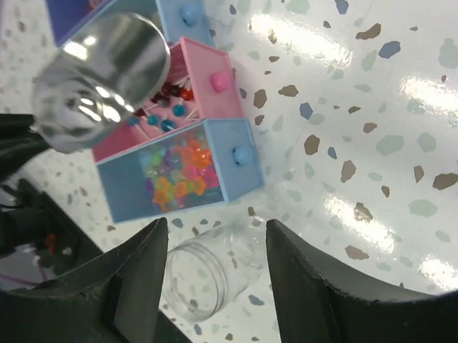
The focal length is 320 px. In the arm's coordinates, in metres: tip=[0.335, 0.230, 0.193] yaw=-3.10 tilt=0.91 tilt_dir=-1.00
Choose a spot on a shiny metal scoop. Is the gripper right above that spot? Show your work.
Shiny metal scoop: pixel (111, 67)
Where the gripper would land: (321, 186)
Offset right in the picture ≈ -0.072 m
Offset up in the picture ≈ 0.083 m
Picture right, in the arm's axes = (cos(yaw), sin(yaw)) = (cos(-3.10), sin(-3.10)) = (-0.999, -0.042)
Picture up, in the arm's axes = (-sin(yaw), cos(yaw)) = (0.042, -0.999)
Move = offset right * picture right + offset up * picture up = -0.072 * (-0.999, -0.042) + 0.083 * (0.042, -0.999) = (0.075, -0.080) m
New position = tip + move = (0.335, 0.230) + (0.075, -0.080) = (0.410, 0.150) m
Distance to move = sqrt(0.075^2 + (-0.080)^2) = 0.110 m
Lined up (within 0.02 m)? 0.110 >= 0.02, so no
